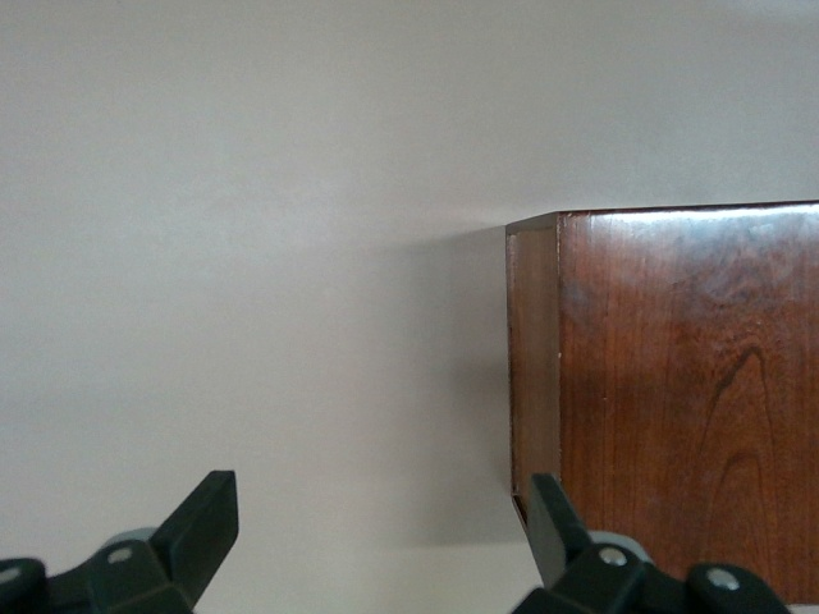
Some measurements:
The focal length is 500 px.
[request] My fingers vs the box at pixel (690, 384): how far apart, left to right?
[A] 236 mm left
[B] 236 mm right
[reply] [B]
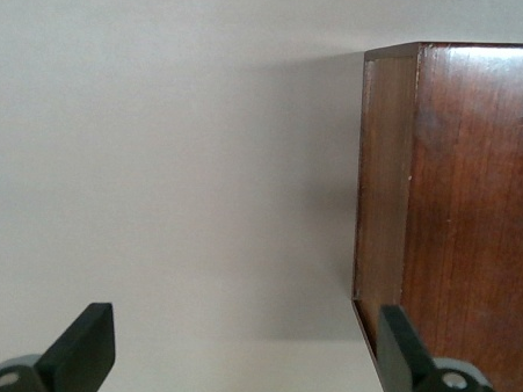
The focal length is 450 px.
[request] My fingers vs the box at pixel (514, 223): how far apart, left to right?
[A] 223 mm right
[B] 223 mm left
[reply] [A]
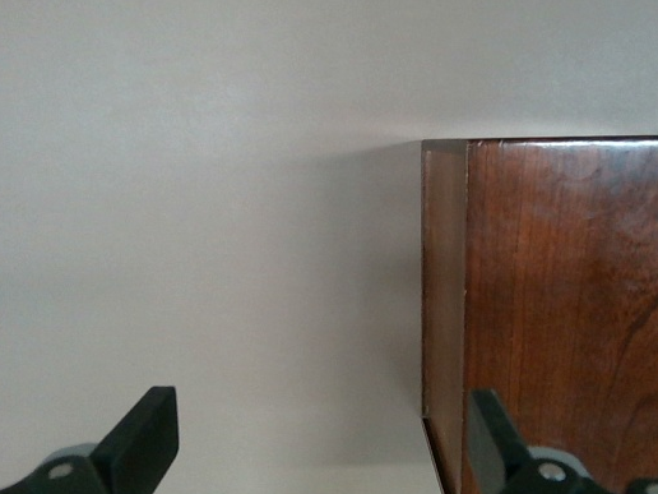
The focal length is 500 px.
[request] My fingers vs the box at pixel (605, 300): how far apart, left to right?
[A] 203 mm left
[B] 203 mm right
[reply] [B]
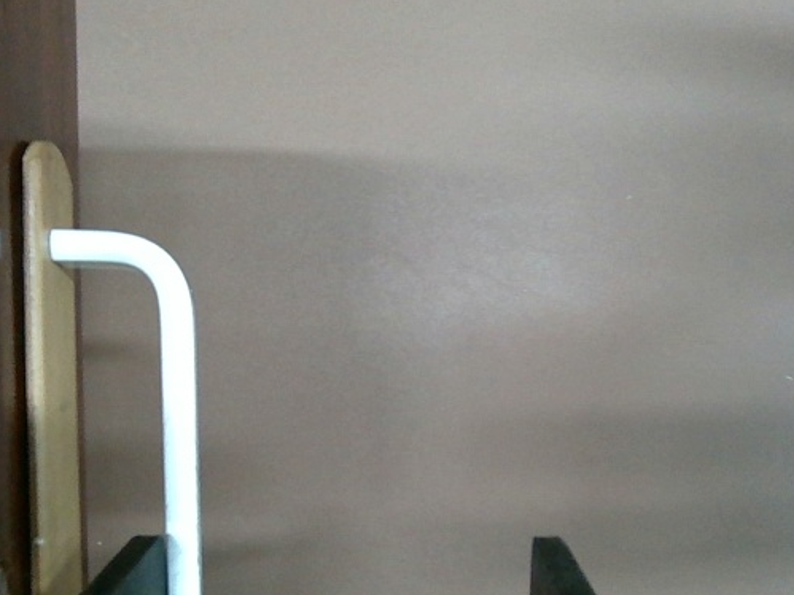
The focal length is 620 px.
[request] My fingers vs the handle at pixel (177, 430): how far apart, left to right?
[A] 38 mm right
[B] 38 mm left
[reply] [B]
